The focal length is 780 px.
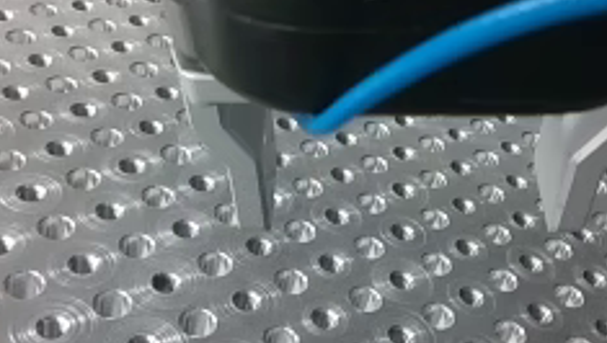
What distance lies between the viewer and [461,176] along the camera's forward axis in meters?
0.258

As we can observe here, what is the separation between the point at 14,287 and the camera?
0.603 ft

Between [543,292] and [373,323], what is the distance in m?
0.057

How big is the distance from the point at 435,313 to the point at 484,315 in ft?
0.047

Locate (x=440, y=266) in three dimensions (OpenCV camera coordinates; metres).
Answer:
(0.039, 0.027, 0.221)

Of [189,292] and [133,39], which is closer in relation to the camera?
[189,292]

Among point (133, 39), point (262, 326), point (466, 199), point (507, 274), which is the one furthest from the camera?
point (133, 39)

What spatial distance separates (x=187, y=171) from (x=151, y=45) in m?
0.069

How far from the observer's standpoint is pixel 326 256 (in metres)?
0.214

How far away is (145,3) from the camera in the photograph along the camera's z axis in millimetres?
299

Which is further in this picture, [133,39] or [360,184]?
[133,39]

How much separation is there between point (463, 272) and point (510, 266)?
0.65 inches

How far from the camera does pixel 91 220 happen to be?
0.206 meters

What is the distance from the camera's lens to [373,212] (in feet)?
0.765

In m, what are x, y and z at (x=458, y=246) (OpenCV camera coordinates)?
(0.046, 0.022, 0.230)

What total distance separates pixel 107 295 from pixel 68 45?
0.111m

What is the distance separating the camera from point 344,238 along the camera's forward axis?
222 mm

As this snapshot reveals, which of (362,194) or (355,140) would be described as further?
(355,140)

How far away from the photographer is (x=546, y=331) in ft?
0.689

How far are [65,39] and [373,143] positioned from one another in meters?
0.108

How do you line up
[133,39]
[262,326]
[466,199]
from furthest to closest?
[133,39] > [466,199] > [262,326]

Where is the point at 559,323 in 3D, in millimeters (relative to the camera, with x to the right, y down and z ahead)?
(71, 42, 214)

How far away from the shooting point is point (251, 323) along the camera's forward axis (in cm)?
19.1
